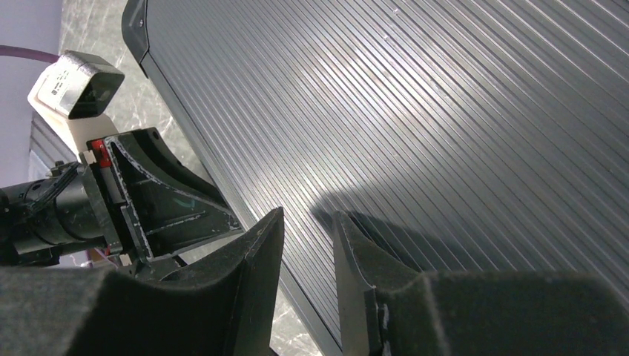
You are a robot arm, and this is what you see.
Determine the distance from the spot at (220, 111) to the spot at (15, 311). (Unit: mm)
Roughly 167mm in a straight line.
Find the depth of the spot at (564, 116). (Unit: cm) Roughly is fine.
The spot at (564, 116) sits about 10cm away.
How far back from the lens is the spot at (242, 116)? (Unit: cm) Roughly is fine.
It's roughly 18cm from the lens.
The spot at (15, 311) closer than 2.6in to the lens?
Yes
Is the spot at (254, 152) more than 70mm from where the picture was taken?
Yes
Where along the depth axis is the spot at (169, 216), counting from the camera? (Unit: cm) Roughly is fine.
It's 25cm away.
